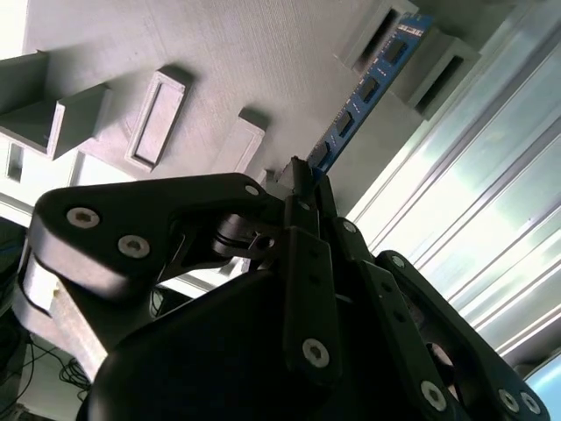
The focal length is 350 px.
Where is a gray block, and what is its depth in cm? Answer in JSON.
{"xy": [168, 89], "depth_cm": 17.9}
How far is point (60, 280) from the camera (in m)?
0.068
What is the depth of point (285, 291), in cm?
7.7
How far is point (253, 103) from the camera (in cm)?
19.1
